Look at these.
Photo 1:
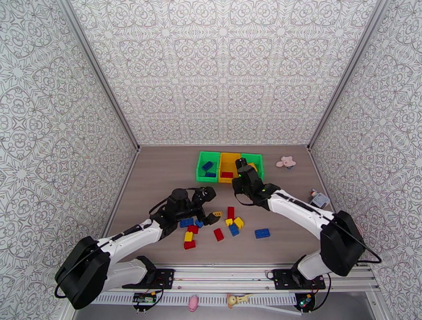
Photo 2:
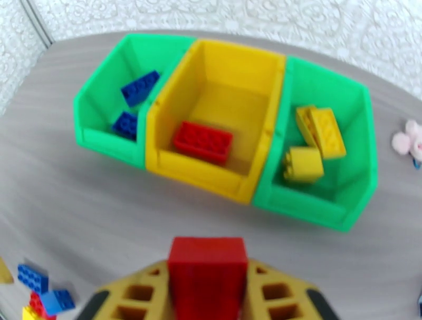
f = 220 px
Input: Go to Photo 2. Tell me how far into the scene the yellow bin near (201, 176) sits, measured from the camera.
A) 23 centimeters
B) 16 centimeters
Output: A) 23 centimeters
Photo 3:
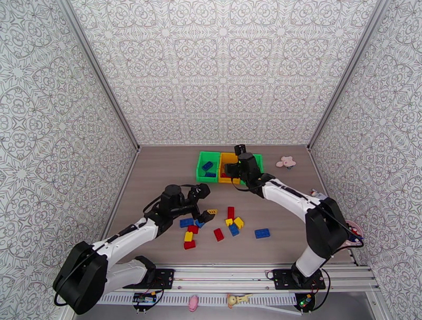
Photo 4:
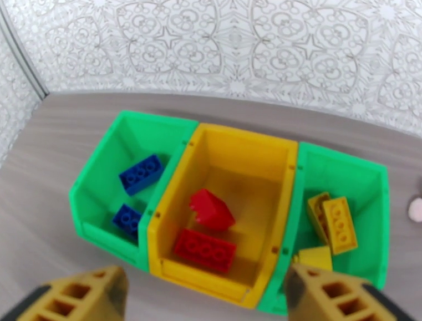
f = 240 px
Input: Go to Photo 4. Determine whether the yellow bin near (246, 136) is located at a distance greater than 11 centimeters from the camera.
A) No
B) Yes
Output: B) Yes
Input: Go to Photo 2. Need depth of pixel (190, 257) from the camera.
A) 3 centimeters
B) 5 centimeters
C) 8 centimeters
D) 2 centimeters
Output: C) 8 centimeters
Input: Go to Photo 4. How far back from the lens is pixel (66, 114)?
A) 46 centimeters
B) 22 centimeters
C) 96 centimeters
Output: A) 46 centimeters
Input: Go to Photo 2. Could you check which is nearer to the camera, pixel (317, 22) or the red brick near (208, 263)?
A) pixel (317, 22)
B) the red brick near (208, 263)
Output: B) the red brick near (208, 263)
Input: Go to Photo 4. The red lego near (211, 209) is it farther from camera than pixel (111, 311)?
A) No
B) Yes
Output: B) Yes
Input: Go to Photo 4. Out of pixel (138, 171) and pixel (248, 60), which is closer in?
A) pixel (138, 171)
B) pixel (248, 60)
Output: A) pixel (138, 171)
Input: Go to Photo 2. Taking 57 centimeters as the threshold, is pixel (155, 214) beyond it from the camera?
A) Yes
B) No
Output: B) No
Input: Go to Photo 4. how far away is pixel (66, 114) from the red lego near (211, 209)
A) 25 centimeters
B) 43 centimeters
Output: B) 43 centimeters
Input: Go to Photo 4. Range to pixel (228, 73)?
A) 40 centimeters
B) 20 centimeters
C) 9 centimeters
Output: A) 40 centimeters
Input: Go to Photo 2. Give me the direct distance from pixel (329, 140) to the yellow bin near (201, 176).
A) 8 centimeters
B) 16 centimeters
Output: B) 16 centimeters
